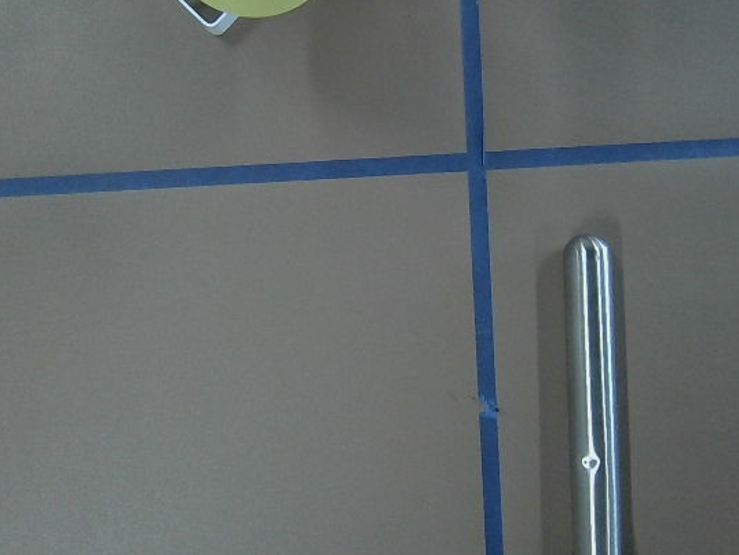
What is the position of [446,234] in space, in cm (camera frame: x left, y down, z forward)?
(-4.2, -2.3, 34.7)

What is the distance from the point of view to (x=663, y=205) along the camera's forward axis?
1.133 ft

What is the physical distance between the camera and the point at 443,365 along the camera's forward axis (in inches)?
13.83

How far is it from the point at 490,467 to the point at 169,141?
250mm

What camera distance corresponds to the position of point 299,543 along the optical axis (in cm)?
35.8

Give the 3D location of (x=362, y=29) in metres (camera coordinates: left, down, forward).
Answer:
(0.004, -0.132, 0.341)

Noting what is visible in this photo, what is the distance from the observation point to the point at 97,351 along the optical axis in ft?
1.156

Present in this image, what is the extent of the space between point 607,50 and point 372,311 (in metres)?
0.188

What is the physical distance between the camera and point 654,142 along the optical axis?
13.53 inches

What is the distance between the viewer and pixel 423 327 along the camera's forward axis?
1.149ft

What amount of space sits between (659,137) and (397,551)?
0.884ft

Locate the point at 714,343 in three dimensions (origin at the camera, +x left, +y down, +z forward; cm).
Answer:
(-19.0, 3.6, 34.9)

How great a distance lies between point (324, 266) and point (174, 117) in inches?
4.44

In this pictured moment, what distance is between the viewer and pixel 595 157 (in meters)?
0.344

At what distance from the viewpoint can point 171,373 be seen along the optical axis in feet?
1.157

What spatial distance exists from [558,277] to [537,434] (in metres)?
0.088

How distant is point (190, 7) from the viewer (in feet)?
1.103

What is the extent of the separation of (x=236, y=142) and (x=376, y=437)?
17.8 centimetres
